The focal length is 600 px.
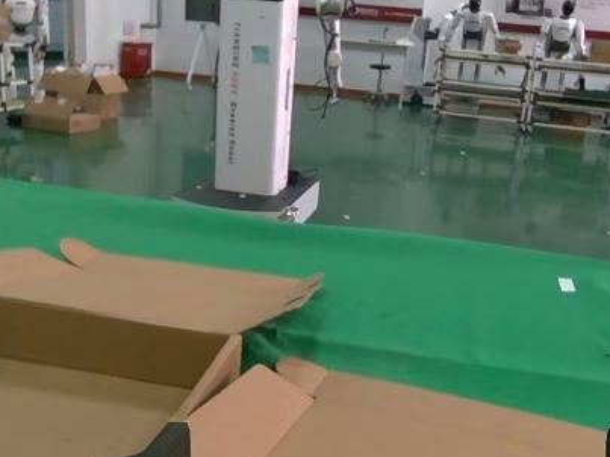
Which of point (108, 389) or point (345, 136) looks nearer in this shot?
point (108, 389)

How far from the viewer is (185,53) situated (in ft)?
22.82

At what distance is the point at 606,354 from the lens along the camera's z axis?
1.764ft

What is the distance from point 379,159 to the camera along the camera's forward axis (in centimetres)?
437.8

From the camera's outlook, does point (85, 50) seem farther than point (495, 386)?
Yes

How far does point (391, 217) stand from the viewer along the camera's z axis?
3.29 meters

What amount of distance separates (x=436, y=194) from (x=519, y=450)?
11.059 ft

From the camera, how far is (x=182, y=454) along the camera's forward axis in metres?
0.15

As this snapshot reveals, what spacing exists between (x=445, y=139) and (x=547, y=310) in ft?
15.15

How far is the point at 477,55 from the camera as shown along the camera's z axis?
546.9 cm

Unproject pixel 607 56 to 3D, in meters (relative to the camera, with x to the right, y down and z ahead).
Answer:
(2.832, -1.605, 5.234)

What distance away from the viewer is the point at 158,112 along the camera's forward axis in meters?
5.62

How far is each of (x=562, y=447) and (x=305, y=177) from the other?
257.1cm

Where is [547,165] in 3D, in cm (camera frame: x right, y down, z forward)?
(189.9, -49.1, 448.8)

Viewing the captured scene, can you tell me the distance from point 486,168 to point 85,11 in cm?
453.9

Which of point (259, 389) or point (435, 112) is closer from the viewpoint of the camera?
point (259, 389)

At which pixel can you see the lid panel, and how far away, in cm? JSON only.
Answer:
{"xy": [471, 453], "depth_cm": 40.5}

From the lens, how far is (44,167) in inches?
154.22
